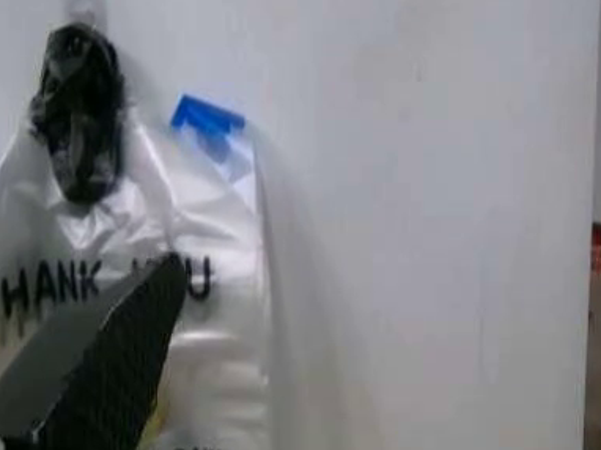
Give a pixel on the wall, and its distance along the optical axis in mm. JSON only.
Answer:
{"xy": [442, 115], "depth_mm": 502}

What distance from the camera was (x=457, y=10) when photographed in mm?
490

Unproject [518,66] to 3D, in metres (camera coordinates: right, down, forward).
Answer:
(0.215, -0.117, 0.492)

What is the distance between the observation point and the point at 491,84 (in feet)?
1.626

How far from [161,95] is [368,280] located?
24.6 cm

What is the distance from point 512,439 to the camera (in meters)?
0.532

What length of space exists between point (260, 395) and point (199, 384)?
0.202 feet

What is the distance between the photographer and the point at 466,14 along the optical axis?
490 millimetres

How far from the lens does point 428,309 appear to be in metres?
0.522

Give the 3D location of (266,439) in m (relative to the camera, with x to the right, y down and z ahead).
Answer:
(-0.032, 0.154, 0.485)

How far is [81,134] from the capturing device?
48.6 centimetres

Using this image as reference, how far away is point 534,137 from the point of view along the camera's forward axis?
1.635 feet

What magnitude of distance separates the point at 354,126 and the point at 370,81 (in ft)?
0.119

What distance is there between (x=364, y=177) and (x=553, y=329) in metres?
0.236

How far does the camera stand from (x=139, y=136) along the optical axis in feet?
1.614
